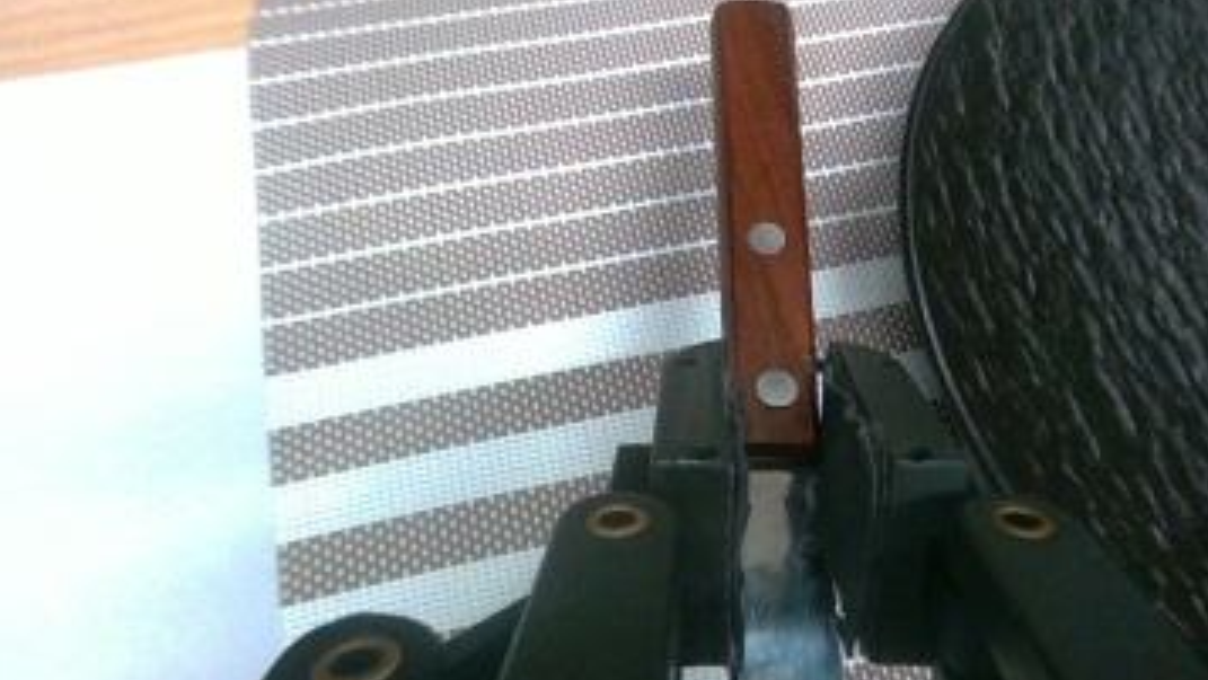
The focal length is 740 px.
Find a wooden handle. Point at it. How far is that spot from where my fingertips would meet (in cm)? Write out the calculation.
Where the fingertips would meet: at (769, 431), depth ≈ 11.4 cm
Wooden handle: at (769, 323), depth ≈ 9.9 cm
Ahead = object depth - fingertip depth = 9.9 - 11.4 = -1.5 cm
Right of the fingertips ≈ -0.1 cm
Down from the fingertips ≈ -1.6 cm
Distance = √(ahead² + right² + down²) = √((-1.5)² + (-0.1)² + (-1.6)²) = 2.2 cm
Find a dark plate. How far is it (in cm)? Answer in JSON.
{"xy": [1162, 170], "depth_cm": 16.2}
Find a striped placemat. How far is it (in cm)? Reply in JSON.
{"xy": [485, 106], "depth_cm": 17.3}
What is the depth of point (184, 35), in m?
0.200
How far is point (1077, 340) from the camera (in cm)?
14.4
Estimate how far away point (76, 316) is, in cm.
14.9
